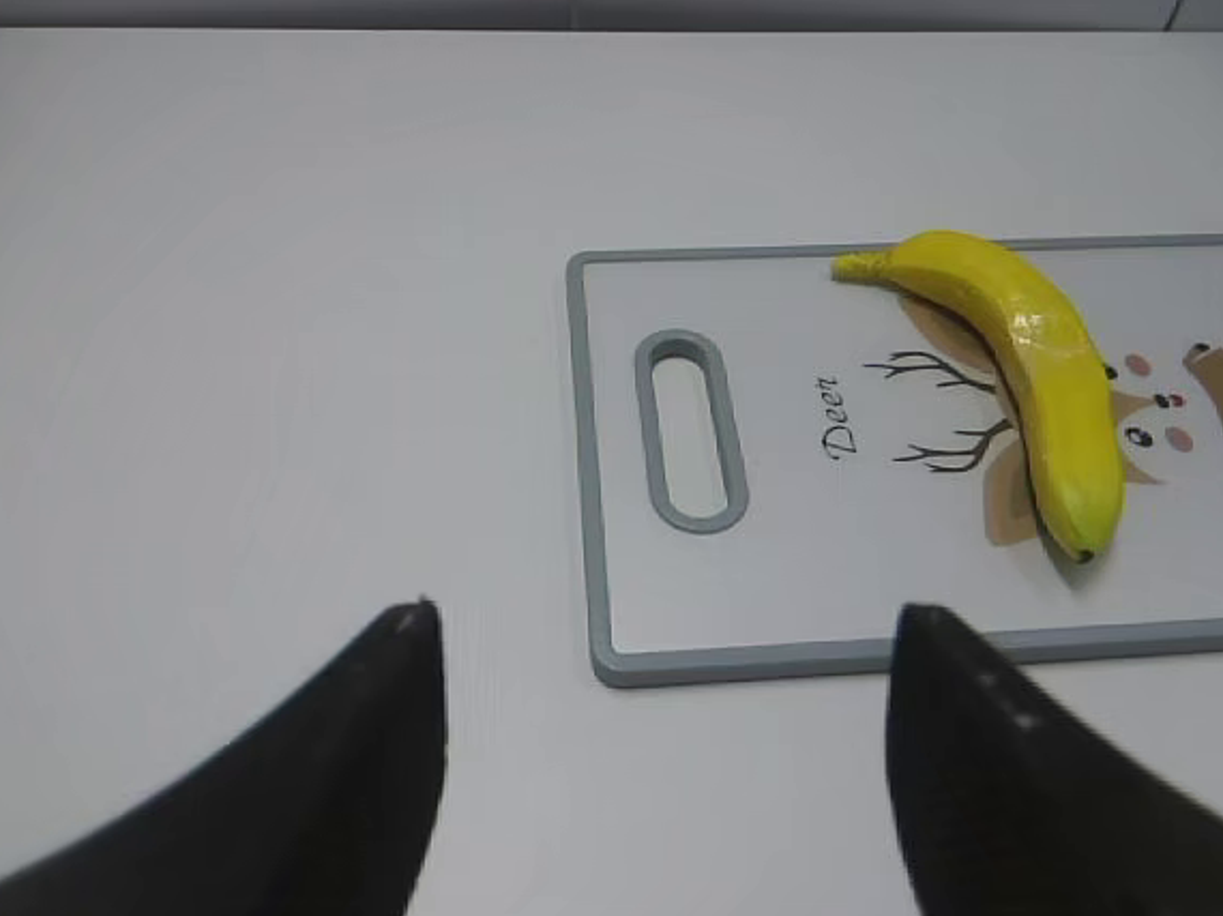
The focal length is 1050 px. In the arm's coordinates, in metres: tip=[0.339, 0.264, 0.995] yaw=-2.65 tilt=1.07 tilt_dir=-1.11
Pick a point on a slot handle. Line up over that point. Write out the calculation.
Slot handle: pixel (689, 430)
Spot straight below the gripper: below the image
Error right in the image ≈ 0.028 m
Error up in the image ≈ 0.235 m
Image right, in the arm's axes = (cos(yaw), sin(yaw)) = (cos(-2.65), sin(-2.65)) = (-0.882, -0.472)
Image up, in the arm's axes = (-sin(yaw), cos(yaw)) = (0.472, -0.882)
Move = error right · image right + error up · image up = 0.028 · (-0.882, -0.472) + 0.235 · (0.472, -0.882) = (0.086, -0.220) m
Target = tip + move = (0.339, 0.264) + (0.086, -0.220) = (0.425, 0.044) m
Length of the move = √(0.086² + (-0.220)²) = 0.236 m
Lined up before the move (within 0.02 m)? 0.236 ≥ 0.02, so no
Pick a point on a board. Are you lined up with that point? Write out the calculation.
Board: pixel (857, 608)
Spot straight below the gripper: below the image
Error right in the image ≈ 0.089 m
Error up in the image ≈ 0.147 m
Image right, in the arm's axes = (cos(yaw), sin(yaw)) = (cos(-2.65), sin(-2.65)) = (-0.882, -0.472)
Image up, in the arm's axes = (-sin(yaw), cos(yaw)) = (0.472, -0.882)
Move = error right · image right + error up · image up = 0.089 · (-0.882, -0.472) + 0.147 · (0.472, -0.882) = (-0.009, -0.172) m
Target = tip + move = (0.339, 0.264) + (-0.009, -0.172) = (0.330, 0.092) m
Length of the move = √((-0.009)² + (-0.172)²) = 0.172 m
Lined up (within 0.02 m)? 0.172 ≥ 0.02, so no
